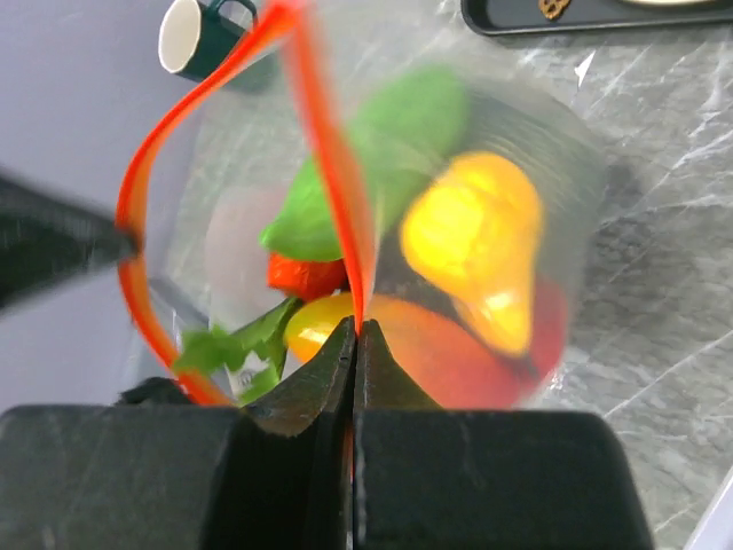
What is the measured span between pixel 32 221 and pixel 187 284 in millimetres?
544

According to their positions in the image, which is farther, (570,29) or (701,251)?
(570,29)

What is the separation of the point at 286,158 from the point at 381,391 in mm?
510

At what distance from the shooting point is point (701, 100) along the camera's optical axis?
30.9 cm

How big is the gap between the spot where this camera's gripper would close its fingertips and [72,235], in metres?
0.118

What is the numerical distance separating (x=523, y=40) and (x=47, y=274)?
38.5 cm

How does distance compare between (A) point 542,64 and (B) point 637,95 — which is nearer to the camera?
(B) point 637,95

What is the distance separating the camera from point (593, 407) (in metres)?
0.346

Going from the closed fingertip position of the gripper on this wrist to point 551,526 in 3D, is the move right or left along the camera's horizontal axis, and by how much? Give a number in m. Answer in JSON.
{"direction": "right", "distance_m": 0.017}

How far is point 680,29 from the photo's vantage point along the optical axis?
31.6cm

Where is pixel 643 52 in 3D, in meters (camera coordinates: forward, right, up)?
(0.330, 0.199, 0.164)

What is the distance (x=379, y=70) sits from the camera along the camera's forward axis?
1.552 ft

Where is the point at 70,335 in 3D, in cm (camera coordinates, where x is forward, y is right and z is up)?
(69.1, -47.3, -9.7)

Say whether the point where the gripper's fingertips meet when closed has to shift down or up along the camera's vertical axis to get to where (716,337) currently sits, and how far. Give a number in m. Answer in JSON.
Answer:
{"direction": "down", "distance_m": 0.026}

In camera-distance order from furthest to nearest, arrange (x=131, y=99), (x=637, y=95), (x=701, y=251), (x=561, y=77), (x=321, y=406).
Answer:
(x=131, y=99) > (x=561, y=77) > (x=637, y=95) > (x=701, y=251) > (x=321, y=406)

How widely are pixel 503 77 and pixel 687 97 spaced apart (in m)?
0.142

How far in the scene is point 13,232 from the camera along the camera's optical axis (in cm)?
16.6

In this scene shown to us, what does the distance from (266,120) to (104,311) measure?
0.415 metres

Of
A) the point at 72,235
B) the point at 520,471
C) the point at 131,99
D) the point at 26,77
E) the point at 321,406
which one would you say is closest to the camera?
the point at 520,471

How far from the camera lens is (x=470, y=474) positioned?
0.101 feet

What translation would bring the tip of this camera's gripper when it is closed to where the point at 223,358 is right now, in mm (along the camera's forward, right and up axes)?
(50, -62, -20)

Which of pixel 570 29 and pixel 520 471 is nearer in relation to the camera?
pixel 520 471

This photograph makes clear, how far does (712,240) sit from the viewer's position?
304mm

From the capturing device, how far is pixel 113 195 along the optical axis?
2.123 feet

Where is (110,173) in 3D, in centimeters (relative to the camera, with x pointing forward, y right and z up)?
(63.3, -37.5, 14.0)

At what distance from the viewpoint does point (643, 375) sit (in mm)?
327

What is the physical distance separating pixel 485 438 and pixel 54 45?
27.31 inches
